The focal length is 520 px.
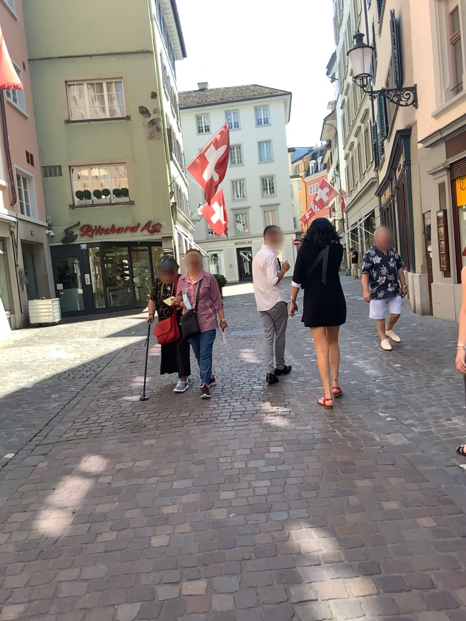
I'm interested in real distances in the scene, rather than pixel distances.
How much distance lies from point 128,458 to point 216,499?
1007 mm

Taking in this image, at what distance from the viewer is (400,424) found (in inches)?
158

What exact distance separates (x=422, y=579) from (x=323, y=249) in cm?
298

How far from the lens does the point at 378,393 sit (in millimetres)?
4875

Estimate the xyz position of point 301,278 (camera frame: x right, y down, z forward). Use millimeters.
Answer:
(612, -271, 4707)

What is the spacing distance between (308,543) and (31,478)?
2049 millimetres

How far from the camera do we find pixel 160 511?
284cm

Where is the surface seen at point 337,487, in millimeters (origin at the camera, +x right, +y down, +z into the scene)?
(599, 1036, 2986)

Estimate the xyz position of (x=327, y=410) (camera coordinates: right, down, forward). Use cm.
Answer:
(82, 88, 450)

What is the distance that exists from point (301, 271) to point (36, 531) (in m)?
2.98

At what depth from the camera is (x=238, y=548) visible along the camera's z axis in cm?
241

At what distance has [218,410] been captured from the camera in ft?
15.4

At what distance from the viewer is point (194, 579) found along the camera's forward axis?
7.21 ft

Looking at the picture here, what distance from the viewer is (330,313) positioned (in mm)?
4617

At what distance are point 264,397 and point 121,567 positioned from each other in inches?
109

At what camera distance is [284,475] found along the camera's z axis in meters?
3.20

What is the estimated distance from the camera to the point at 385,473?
315 cm
